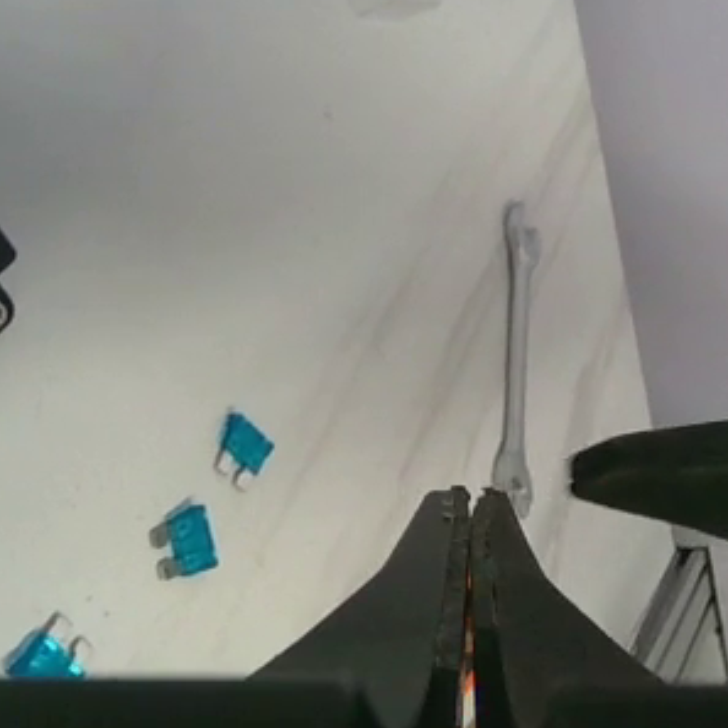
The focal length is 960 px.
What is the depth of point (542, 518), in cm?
50.2
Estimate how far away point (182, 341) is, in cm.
27.7
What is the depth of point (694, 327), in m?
0.73
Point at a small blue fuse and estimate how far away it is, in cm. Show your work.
Location: (185, 530)
Edge pixels: (178, 509), (189, 575)
Apparent size = √((189 − 178)² + (575 − 509)²) = 67 px
True size ≈ 1.8 cm
Distance = focal length × true size / apparent size = 960 × 1.8 / 67 = 25.8 cm
